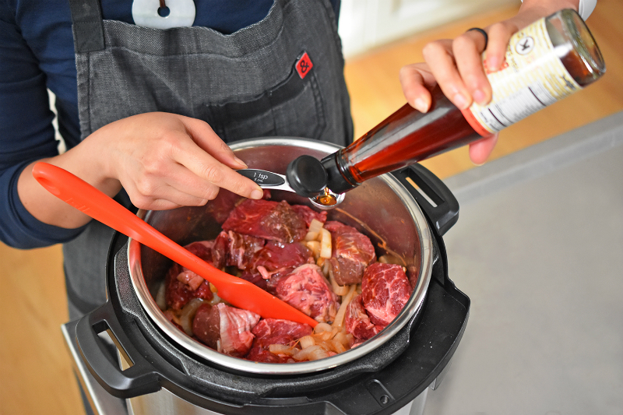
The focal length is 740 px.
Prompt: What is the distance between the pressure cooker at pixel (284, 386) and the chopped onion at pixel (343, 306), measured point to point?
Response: about 14 cm

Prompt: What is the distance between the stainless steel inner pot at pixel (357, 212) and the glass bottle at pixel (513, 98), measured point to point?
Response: about 24 cm

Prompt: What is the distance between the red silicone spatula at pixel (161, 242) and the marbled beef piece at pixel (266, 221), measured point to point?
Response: about 11 cm

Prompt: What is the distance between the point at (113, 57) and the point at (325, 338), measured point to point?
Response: about 28 cm

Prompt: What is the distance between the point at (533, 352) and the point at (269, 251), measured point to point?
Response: about 24 cm

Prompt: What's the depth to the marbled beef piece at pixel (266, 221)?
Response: about 65 cm

